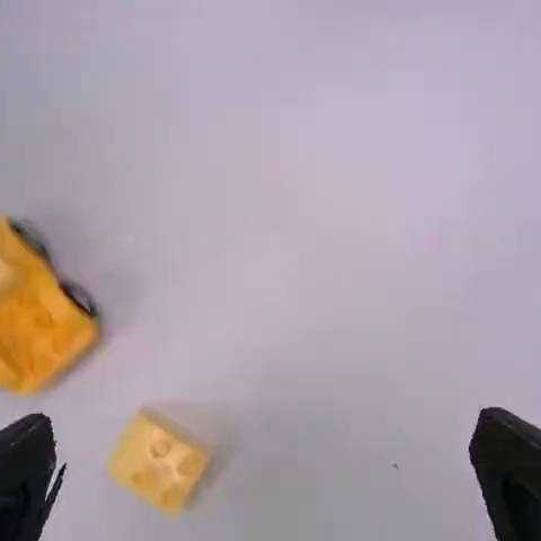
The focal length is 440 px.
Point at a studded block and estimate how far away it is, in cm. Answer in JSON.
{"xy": [158, 460], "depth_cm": 21.7}
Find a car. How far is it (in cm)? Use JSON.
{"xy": [26, 321], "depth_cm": 23.0}
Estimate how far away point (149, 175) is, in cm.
27.3
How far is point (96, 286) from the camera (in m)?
0.26
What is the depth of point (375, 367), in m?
0.25
